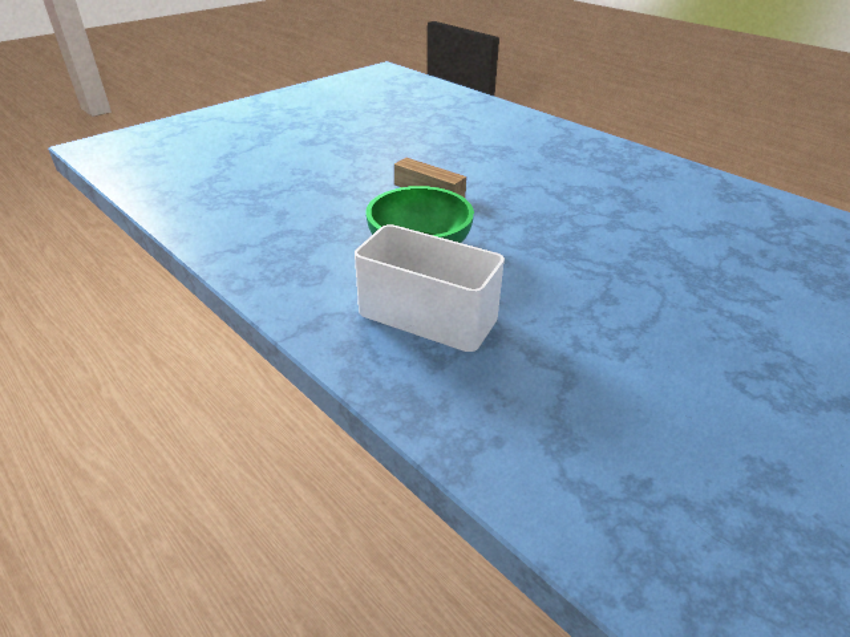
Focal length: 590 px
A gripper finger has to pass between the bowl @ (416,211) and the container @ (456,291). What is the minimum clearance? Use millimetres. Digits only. 10
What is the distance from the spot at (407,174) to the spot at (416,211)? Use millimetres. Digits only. 78
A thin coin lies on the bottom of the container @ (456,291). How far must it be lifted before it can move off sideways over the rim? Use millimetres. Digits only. 50
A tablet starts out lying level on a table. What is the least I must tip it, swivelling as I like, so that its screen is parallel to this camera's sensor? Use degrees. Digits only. 51
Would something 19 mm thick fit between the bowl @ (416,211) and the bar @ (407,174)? yes
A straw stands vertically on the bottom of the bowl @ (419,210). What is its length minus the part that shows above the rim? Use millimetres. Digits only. 32
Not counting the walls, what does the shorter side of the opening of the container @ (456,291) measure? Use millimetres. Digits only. 46
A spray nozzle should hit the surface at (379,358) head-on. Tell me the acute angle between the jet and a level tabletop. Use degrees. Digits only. 90
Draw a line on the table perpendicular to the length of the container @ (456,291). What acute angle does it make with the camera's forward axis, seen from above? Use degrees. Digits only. 27
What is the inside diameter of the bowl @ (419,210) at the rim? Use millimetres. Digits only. 82
